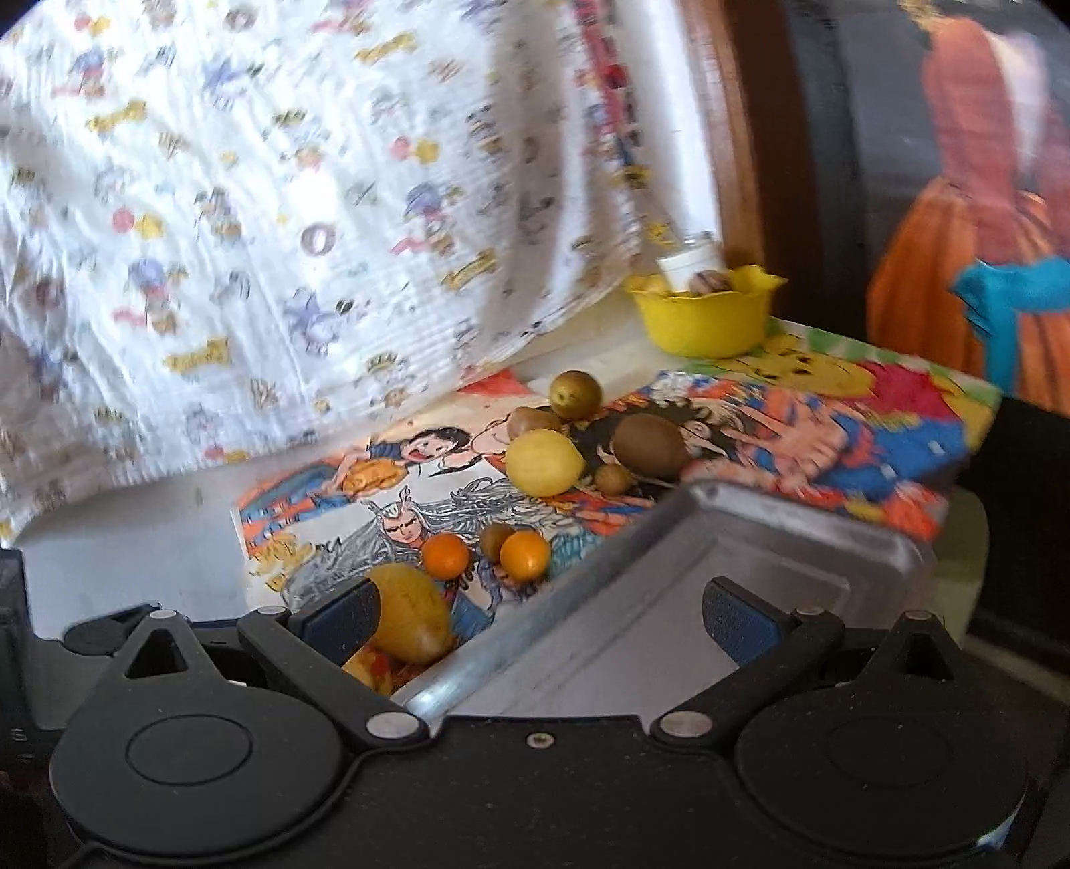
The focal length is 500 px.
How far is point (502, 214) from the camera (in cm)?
51.7
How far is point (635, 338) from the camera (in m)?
0.71
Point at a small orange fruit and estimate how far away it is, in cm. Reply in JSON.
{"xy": [525, 553], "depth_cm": 31.7}
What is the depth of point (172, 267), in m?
0.35
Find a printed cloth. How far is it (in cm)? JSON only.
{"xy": [280, 224], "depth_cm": 39.8}
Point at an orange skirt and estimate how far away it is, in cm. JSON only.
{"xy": [915, 315], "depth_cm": 64.8}
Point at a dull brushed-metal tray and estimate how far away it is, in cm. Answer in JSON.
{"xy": [614, 638], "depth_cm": 26.8}
